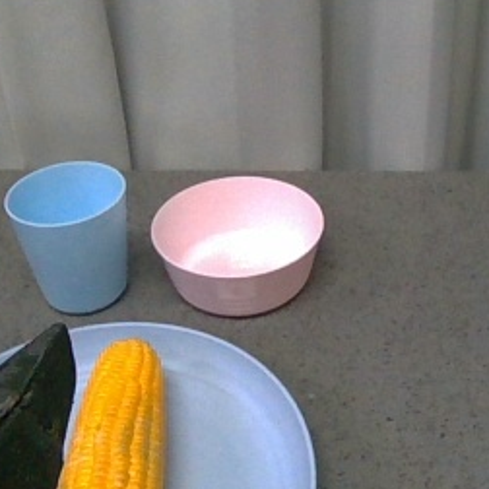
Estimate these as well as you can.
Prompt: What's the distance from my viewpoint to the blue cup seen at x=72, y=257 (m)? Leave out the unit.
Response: 0.493

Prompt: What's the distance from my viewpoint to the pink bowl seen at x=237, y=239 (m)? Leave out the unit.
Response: 0.589

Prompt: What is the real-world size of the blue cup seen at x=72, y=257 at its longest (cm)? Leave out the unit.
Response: 10.3

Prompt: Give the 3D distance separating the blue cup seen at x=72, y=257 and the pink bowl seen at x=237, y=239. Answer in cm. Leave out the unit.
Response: 13.6

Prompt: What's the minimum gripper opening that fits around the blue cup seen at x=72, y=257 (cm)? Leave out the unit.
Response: 6.6

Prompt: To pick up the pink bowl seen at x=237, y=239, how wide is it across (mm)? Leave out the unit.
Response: 113

